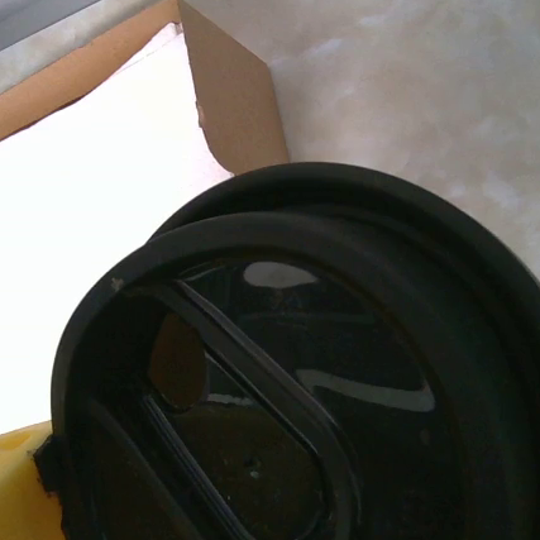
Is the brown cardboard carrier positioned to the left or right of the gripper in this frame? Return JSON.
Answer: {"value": "left"}
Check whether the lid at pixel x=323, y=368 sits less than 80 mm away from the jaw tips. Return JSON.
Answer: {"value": true}
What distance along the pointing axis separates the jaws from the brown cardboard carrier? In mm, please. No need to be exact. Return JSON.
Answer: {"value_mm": 110}
